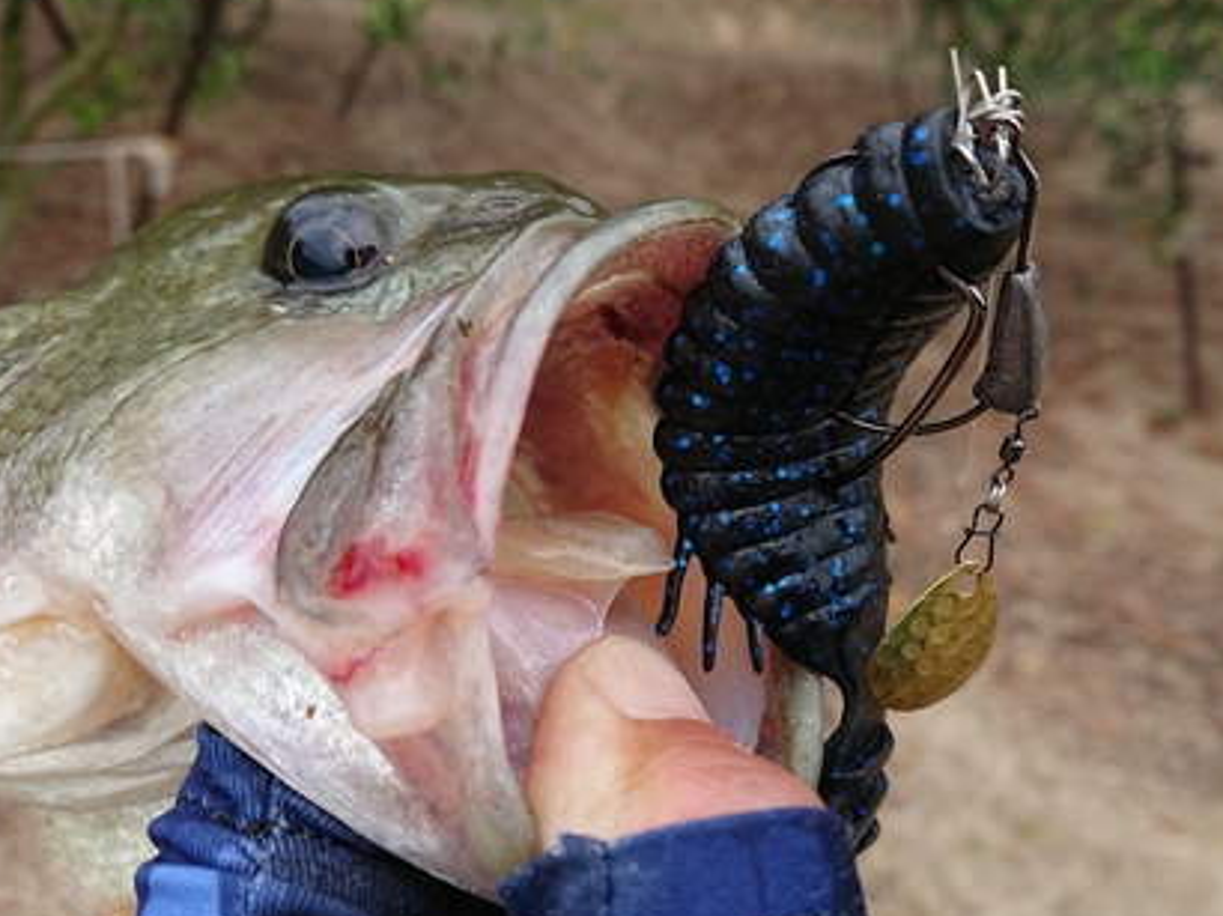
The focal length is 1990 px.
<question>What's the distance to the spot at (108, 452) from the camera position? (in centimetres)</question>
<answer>21.9 centimetres</answer>
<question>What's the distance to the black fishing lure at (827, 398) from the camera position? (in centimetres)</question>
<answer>20.7 centimetres</answer>
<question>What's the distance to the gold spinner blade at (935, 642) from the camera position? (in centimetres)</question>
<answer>21.8 centimetres</answer>
